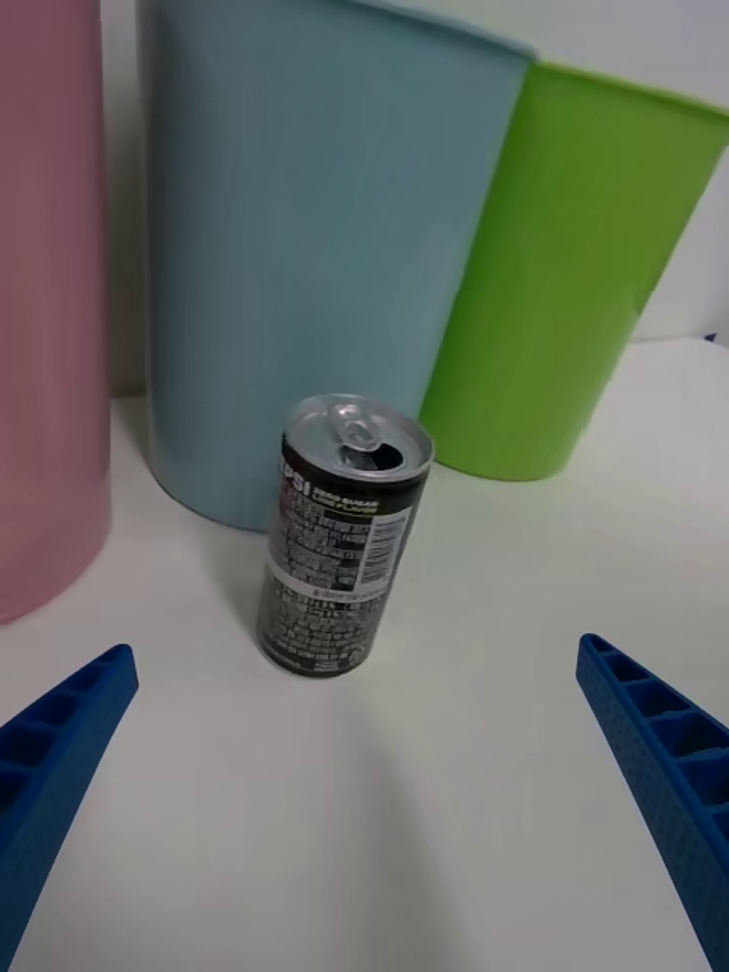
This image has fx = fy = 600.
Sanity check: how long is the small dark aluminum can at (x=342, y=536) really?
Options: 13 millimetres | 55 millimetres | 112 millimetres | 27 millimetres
112 millimetres
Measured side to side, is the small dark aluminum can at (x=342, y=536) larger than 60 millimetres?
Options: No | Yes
No
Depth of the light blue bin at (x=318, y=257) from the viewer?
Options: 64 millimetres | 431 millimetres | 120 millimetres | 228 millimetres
228 millimetres
